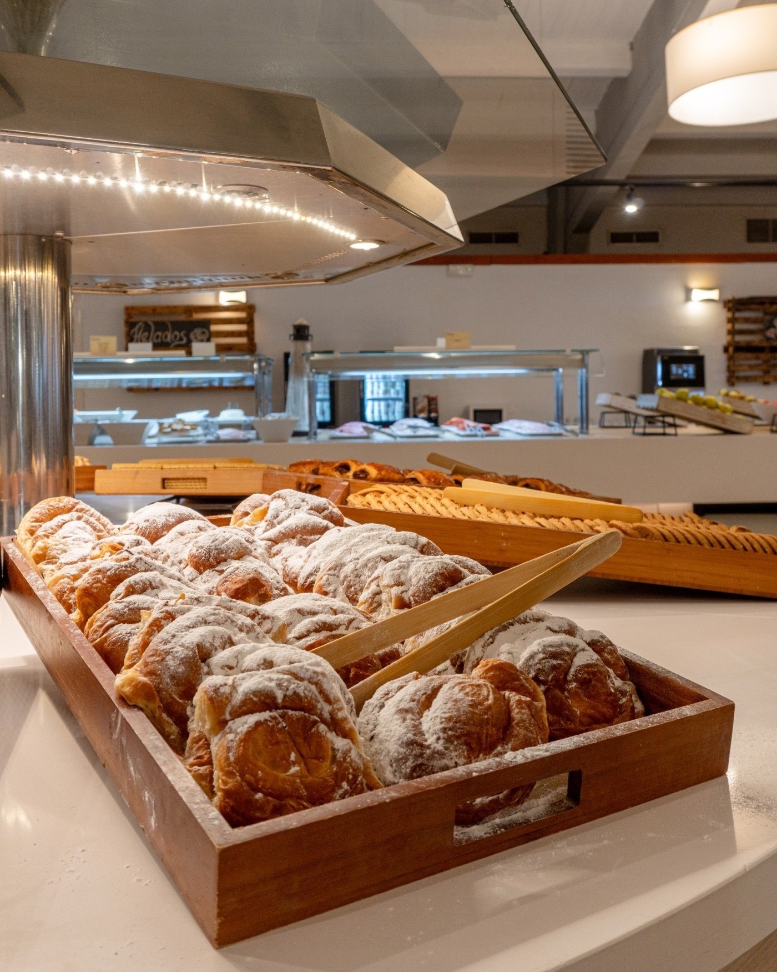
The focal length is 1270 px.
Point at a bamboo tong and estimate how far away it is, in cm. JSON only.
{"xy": [459, 602], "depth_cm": 95.3}
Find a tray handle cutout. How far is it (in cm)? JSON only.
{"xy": [520, 813], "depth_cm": 86.3}
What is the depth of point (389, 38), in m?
1.295
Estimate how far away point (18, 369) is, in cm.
140.1
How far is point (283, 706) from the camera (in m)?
0.820
